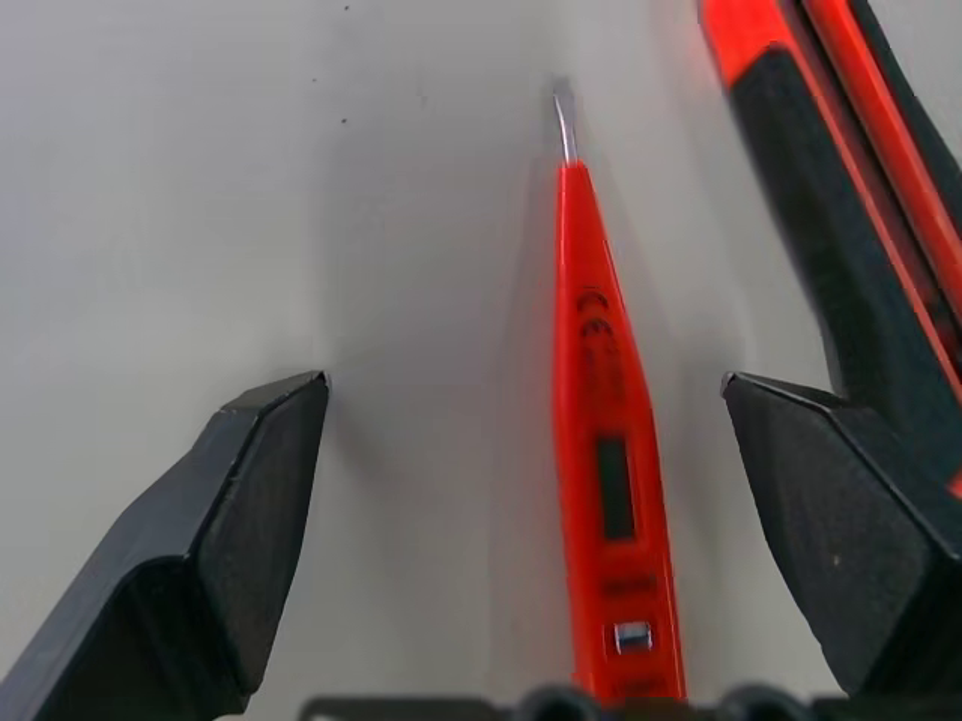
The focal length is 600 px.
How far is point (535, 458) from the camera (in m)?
0.103
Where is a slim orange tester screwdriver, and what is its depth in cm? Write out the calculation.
Pixel: (606, 446)
Edges: (553, 397), (646, 387)
Size in the image = √((646 - 553)² + (397 - 387)²) = 94 px
Actual size ≈ 1.5 cm
Distance from the camera = focal length × actual size / size in the image = 600 × 1.5 / 94 = 9.6 cm
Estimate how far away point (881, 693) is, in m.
0.063
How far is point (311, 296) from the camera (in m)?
0.104
